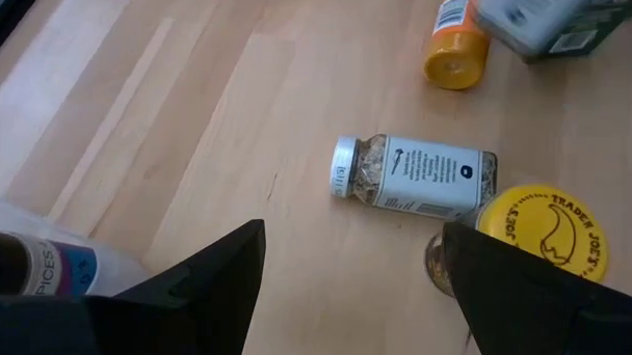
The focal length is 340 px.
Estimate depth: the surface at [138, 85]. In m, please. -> ~0.314 metres
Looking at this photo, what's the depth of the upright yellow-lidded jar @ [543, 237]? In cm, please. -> ~13.9 centimetres
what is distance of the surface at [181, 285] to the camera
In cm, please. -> ~6.4 centimetres
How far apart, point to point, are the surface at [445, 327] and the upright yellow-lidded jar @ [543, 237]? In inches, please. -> ~4.8 inches
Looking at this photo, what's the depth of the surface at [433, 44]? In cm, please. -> ~26.7 centimetres
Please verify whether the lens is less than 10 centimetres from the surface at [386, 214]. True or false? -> false
